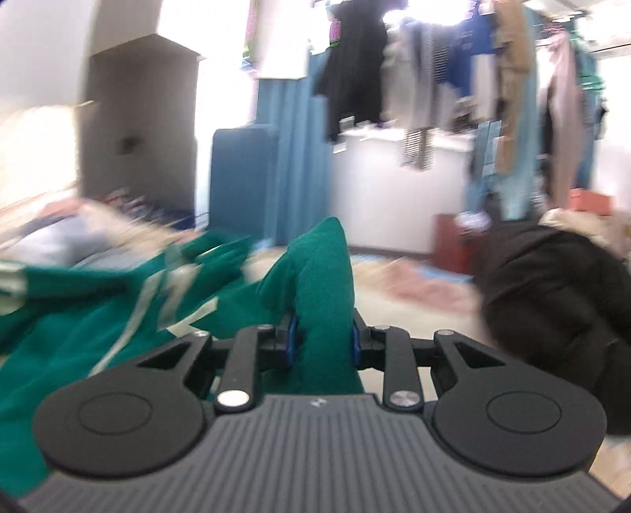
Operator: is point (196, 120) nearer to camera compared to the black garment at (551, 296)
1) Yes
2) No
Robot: 2
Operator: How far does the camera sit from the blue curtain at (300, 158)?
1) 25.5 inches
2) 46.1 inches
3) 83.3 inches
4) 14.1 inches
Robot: 3
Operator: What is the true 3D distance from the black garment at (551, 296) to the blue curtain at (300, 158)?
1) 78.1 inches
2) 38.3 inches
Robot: 1
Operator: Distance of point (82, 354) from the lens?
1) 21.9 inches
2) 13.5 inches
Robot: 2
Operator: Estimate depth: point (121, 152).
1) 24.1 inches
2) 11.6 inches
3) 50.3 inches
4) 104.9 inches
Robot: 3
